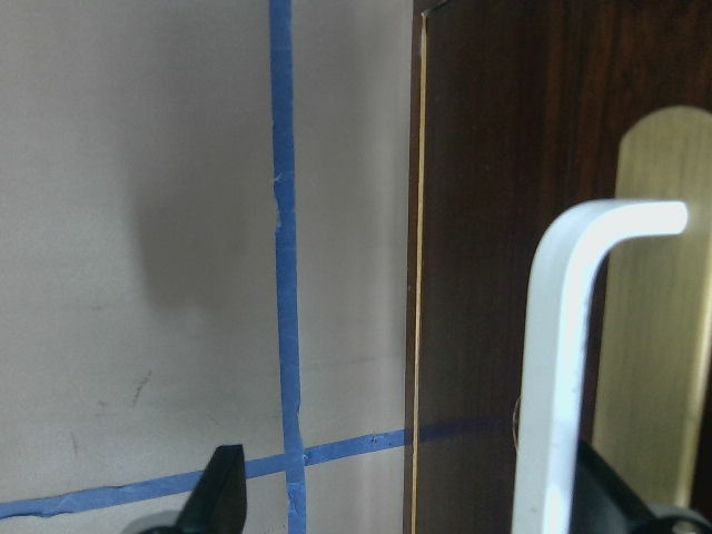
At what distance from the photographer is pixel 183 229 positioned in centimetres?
23.6

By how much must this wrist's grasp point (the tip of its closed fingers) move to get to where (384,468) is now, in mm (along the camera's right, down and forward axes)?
(2, 57, 135)

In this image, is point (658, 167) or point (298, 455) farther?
point (298, 455)

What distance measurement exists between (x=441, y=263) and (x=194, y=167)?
12.1cm

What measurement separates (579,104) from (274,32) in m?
0.145

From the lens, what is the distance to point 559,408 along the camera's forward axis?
0.384 feet

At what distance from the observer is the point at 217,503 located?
118 mm

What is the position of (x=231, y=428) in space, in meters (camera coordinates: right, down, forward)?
(-0.064, 0.081, 0.261)

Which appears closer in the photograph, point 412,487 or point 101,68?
point 101,68

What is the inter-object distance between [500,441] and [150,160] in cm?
18.9

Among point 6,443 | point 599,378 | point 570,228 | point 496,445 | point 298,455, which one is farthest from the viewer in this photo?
point 298,455

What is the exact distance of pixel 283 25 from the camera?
0.233 metres

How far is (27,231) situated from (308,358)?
5.47 inches

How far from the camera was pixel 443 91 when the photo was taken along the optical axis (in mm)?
226

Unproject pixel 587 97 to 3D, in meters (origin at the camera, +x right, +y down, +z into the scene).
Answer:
(0.065, -0.049, 0.146)

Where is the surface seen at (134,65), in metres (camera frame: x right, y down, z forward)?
(-0.095, -0.086, 0.217)

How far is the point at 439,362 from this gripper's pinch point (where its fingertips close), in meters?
0.092

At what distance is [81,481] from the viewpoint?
242mm

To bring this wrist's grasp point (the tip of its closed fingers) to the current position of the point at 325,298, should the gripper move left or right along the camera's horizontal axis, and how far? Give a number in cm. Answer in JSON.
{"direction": "left", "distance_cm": 3.0}

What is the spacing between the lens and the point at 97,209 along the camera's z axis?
0.223 meters

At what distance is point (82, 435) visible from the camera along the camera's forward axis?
23.8 cm

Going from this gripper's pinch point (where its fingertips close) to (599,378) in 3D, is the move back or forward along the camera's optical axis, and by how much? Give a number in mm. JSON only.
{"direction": "back", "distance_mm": 24}

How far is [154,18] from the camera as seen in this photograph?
0.711ft

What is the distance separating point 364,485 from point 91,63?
0.250m

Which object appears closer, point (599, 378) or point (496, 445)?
point (599, 378)

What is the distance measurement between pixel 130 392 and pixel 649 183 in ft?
0.742

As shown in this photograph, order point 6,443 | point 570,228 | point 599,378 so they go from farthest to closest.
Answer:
point 6,443
point 599,378
point 570,228
